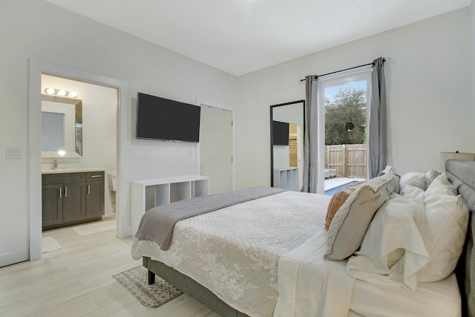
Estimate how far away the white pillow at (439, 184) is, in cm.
119.1
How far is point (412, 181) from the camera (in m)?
1.67
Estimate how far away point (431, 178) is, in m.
1.63
